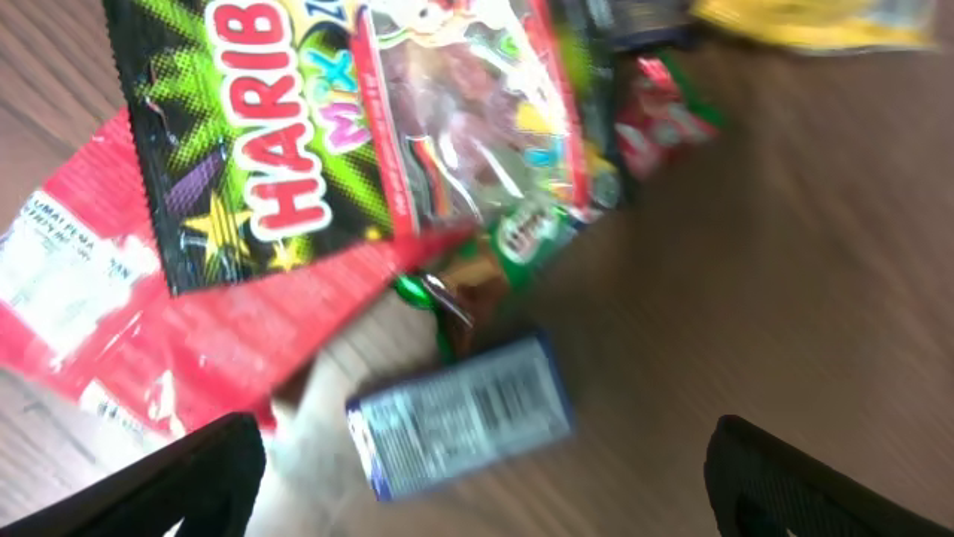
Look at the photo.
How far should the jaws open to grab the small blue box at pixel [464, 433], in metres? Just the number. 0.038
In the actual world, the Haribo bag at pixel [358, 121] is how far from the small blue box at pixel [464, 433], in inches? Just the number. 4.4
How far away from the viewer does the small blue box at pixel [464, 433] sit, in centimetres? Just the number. 17.2
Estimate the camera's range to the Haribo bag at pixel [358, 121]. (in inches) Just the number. 6.1
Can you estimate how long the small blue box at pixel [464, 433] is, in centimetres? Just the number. 7.6
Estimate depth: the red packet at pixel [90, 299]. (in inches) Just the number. 5.3
